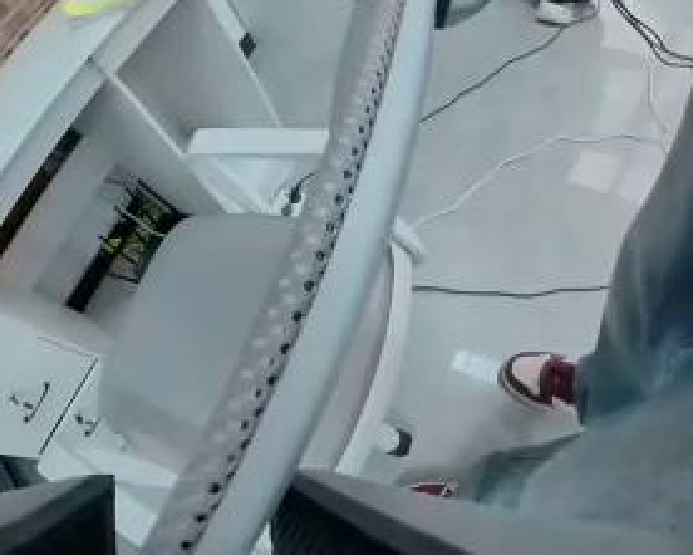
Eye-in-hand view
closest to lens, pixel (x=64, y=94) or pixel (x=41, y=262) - pixel (x=64, y=94)
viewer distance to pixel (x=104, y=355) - 32 in
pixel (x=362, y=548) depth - 3 in
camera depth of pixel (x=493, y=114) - 46 in
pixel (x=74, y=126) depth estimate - 36 in
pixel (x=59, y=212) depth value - 36 in
